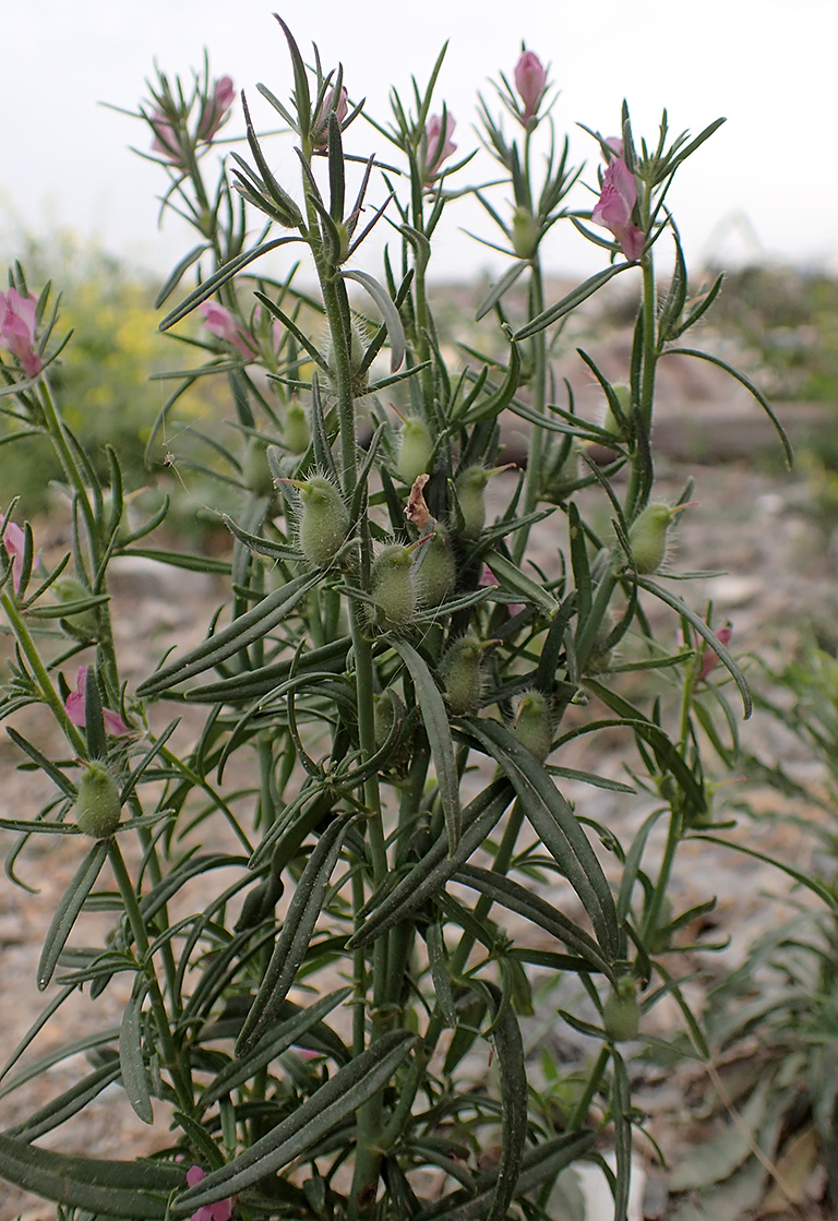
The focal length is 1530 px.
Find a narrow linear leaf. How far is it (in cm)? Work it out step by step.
Pixel: (553, 826)
Edge pixels: (490, 720), (617, 953)
Apparent span = sqrt((617 - 490)**2 + (953 - 720)**2) = 265 px
Physical span ~ 3.1 cm
Distance = focal length * physical span / apparent span = 1530 * 3.1 / 265 = 17.9 cm
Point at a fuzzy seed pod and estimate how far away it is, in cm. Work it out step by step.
Pixel: (321, 521)
Edge pixels: (320, 475), (324, 566)
Apparent span = sqrt((324 - 320)**2 + (566 - 475)**2) = 91 px
Physical span ~ 1.0 cm
Distance = focal length * physical span / apparent span = 1530 * 1.0 / 91 = 16.8 cm
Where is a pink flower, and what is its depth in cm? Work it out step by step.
Pixel: (620, 207)
Edge pixels: (611, 159), (630, 262)
Apparent span = sqrt((630 - 611)**2 + (262 - 159)**2) = 105 px
Physical span ~ 1.2 cm
Distance = focal length * physical span / apparent span = 1530 * 1.2 / 105 = 17.5 cm
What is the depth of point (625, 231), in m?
0.181
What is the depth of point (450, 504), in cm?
19.1
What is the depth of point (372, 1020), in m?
0.206
